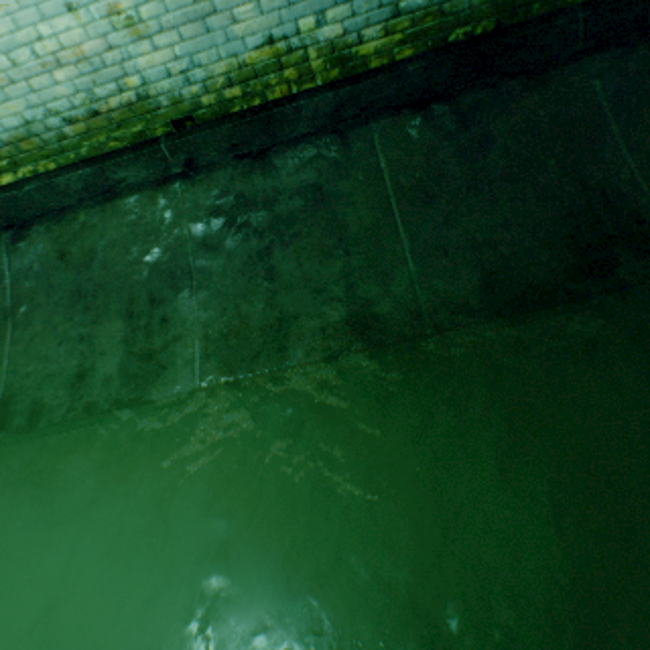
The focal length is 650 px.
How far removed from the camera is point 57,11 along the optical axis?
10.2 ft

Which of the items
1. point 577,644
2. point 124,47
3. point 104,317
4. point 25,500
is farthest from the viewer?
point 104,317

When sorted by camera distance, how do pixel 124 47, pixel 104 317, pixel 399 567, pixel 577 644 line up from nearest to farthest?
pixel 577 644
pixel 399 567
pixel 124 47
pixel 104 317

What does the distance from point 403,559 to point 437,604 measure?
0.21 metres

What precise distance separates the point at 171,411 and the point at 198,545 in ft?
2.43

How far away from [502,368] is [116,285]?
228 centimetres

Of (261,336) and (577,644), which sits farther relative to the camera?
(261,336)

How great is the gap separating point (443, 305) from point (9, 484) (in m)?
2.56

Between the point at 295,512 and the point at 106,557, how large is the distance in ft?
3.16

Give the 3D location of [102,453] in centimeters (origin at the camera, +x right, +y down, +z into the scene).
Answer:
(-122, 67, 361)

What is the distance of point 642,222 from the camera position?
3331 millimetres

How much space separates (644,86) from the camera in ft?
11.6

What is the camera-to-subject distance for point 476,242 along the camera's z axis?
351cm

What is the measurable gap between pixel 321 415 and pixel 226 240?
1205 millimetres

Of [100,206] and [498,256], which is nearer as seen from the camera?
[498,256]

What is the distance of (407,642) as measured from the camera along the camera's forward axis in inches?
110

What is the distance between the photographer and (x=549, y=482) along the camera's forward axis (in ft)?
9.71

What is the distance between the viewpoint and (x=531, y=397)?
3.17 m

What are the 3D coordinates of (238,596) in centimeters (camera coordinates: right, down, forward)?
(-39, 115, 304)

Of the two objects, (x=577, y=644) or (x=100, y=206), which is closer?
(x=577, y=644)

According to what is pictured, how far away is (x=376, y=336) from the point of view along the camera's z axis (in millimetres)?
3403

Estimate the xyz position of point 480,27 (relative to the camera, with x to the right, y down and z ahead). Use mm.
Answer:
(881, -1698, 3536)

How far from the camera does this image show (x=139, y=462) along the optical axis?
3522mm
